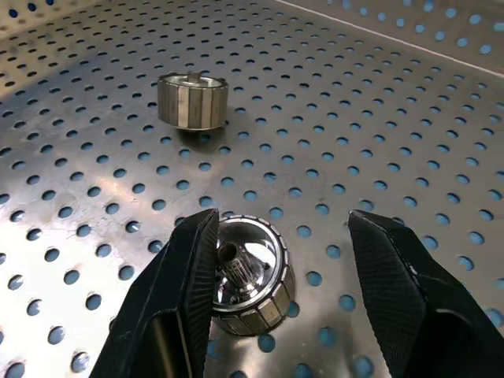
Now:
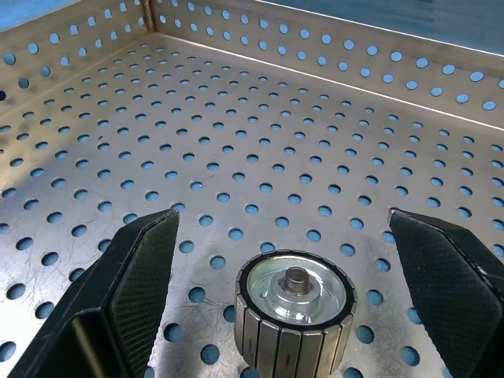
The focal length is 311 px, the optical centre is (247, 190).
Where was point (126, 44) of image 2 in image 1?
out of view
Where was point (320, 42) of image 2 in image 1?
out of view
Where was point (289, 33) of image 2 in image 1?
out of view
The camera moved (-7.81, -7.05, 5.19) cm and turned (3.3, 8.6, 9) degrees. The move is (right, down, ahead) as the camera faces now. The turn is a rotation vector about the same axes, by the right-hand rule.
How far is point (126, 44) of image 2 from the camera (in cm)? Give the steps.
Same point in image 1: out of view, so can't triangulate
Depth by eye ≈ 24.8 cm
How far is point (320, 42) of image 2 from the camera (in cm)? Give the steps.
Same point in image 1: out of view, so can't triangulate
Depth by eye ≈ 21.6 cm
